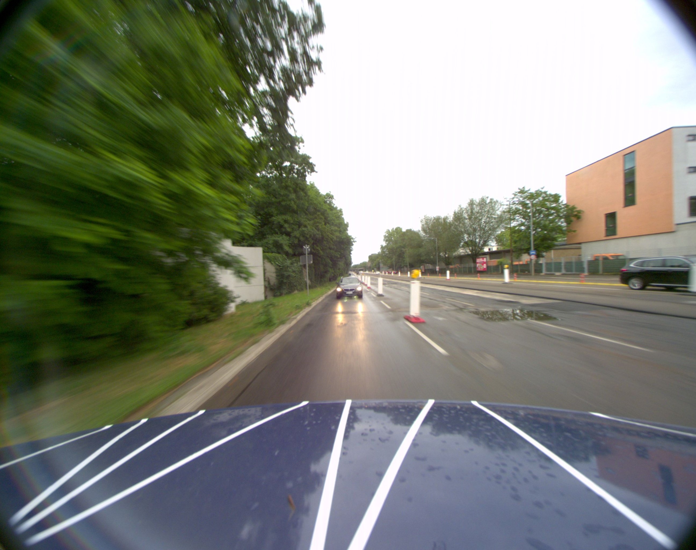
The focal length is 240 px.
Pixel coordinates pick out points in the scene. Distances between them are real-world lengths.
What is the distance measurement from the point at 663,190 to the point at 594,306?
28.8 meters

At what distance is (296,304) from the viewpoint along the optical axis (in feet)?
44.6

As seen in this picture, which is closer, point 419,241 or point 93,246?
point 93,246

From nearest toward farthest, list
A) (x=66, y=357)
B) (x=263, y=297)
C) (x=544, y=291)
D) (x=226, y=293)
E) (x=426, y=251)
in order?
(x=66, y=357) < (x=226, y=293) < (x=544, y=291) < (x=263, y=297) < (x=426, y=251)

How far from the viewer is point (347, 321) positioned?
8.90 m

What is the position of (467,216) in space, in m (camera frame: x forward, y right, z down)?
(53.85, 26.03, -13.50)

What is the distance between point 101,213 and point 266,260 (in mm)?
16935

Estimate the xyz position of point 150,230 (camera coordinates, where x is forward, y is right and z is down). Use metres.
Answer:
(4.47, -3.64, -0.86)

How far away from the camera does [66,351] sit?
4.19 metres

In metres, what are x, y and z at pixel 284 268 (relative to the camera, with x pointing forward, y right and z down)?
(21.61, -5.74, -0.78)

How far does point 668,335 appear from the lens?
18.7 feet

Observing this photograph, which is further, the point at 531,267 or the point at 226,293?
the point at 531,267

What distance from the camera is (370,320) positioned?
8.91 metres

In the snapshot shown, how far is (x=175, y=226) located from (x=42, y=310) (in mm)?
1742

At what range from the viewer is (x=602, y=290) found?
13.7 metres

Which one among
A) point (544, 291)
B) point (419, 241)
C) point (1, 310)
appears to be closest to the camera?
point (1, 310)

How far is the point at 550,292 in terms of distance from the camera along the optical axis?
13.8m

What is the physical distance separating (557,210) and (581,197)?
353cm

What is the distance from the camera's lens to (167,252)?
14.0 feet

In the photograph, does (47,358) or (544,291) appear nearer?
(47,358)

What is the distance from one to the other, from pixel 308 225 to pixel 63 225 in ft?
74.1

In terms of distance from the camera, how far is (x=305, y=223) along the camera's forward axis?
83.9 feet

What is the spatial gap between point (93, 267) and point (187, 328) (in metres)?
7.67
